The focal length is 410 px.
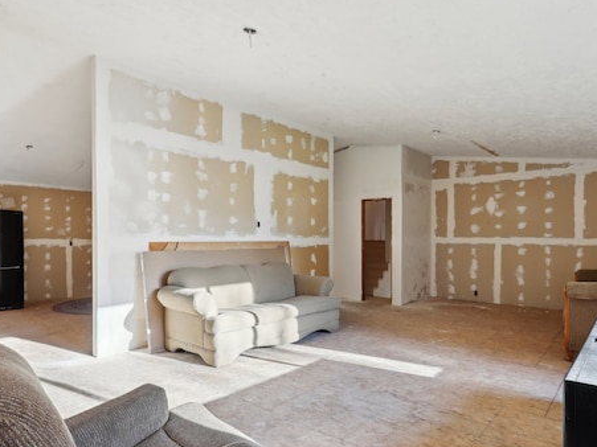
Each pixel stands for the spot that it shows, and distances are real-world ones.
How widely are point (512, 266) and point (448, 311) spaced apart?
1.75 m

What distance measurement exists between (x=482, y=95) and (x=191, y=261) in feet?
12.1

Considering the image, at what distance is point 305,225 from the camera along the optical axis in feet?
21.9

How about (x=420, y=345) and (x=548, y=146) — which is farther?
(x=548, y=146)

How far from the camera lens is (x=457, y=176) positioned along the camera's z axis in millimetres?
8152

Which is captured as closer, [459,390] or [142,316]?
[459,390]

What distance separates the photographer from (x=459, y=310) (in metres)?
6.81

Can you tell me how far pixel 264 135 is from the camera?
600 cm

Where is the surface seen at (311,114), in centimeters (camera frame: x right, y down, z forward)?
(18, -154, 593)

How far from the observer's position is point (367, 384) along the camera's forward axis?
334 cm

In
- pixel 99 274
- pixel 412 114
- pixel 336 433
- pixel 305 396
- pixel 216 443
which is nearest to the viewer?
pixel 216 443

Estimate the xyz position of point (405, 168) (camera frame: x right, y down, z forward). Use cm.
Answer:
(192, -97, 753)

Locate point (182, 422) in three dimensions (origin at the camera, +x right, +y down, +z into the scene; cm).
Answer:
(-47, 80, 160)

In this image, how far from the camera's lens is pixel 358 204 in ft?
26.1

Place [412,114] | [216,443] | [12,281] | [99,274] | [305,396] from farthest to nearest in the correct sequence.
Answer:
[12,281]
[412,114]
[99,274]
[305,396]
[216,443]

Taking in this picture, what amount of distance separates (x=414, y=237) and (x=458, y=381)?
4558mm

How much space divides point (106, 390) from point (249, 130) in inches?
150

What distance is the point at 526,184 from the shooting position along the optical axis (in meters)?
7.47

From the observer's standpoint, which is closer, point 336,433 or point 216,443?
point 216,443

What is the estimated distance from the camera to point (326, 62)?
3.99 meters

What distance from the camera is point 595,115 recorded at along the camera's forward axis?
15.5ft

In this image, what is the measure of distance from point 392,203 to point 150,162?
448 cm

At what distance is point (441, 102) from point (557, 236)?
3945mm
